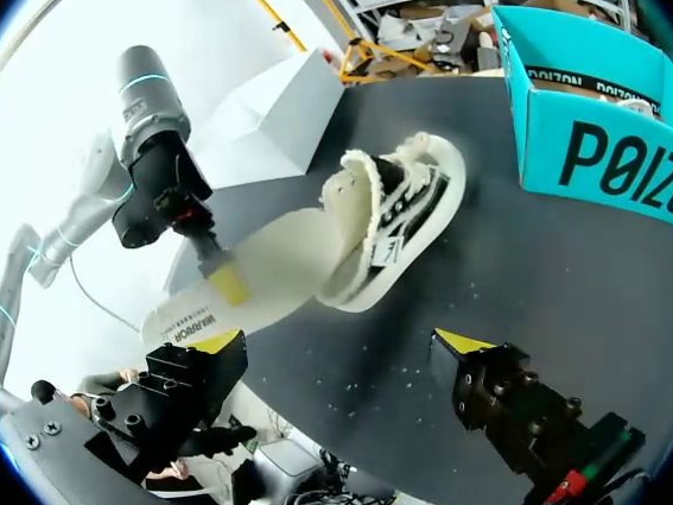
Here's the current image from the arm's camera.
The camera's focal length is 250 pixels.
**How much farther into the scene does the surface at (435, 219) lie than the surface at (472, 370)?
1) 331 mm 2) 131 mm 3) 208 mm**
3

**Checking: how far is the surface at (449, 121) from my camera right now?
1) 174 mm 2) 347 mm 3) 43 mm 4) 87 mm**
2

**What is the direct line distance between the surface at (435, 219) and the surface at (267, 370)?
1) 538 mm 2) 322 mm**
2

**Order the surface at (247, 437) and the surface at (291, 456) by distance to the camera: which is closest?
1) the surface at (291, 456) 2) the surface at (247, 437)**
1

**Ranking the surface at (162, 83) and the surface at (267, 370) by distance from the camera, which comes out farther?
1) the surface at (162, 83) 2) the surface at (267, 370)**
2

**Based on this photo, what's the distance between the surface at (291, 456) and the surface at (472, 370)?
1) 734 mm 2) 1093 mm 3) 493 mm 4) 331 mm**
2

